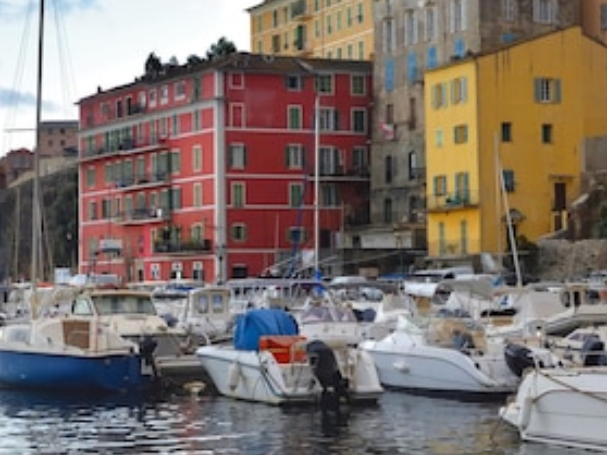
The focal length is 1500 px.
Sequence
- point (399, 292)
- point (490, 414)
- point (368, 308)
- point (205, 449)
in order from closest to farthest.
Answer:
point (205, 449) < point (490, 414) < point (368, 308) < point (399, 292)

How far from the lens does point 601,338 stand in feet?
125

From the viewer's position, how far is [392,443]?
27.9 metres

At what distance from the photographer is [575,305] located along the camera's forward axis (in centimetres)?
4785

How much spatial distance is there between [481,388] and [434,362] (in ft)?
4.90

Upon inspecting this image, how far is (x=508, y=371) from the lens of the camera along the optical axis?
121 feet

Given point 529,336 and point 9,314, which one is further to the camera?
point 9,314

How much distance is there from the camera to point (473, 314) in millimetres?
48463

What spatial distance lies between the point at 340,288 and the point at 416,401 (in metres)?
32.6

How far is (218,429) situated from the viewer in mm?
30228

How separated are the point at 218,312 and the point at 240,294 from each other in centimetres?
1873

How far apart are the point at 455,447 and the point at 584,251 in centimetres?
4977

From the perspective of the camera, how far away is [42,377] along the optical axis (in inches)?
1515

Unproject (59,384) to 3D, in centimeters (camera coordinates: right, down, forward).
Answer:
(-626, 403, 3828)

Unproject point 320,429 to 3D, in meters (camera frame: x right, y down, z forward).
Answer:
(0.34, 4.04, 30.14)

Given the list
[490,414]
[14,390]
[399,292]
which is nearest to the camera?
[490,414]

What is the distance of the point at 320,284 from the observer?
63.9 metres

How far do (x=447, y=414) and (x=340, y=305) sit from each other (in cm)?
1834

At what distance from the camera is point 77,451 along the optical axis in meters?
26.7

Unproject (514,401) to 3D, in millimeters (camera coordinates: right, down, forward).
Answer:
(3954, 3272, 28689)

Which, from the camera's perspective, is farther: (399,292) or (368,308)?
(399,292)

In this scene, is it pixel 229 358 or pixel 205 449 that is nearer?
pixel 205 449

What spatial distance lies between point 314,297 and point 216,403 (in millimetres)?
28276
